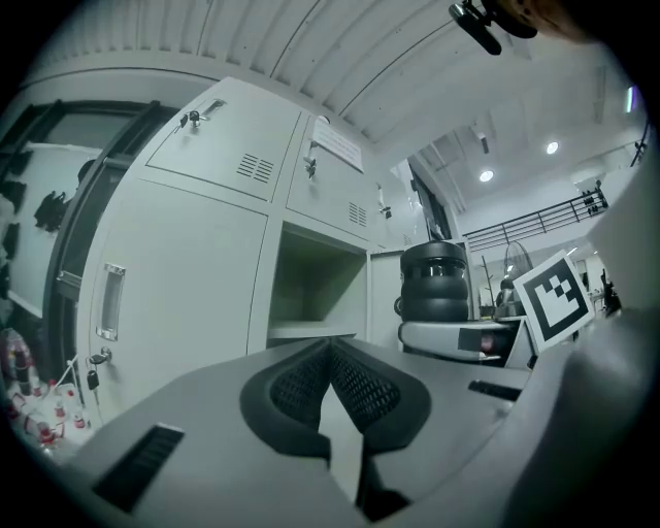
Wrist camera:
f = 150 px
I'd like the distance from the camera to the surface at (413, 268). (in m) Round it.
Maybe 0.18 m.
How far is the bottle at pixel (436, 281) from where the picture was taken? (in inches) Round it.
It's about 6 in away.
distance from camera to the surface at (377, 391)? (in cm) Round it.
Depth: 6 cm.
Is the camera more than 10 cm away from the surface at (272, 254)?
yes
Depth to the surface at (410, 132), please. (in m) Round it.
It's roughly 1.18 m from the lens.
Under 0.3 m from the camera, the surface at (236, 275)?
yes
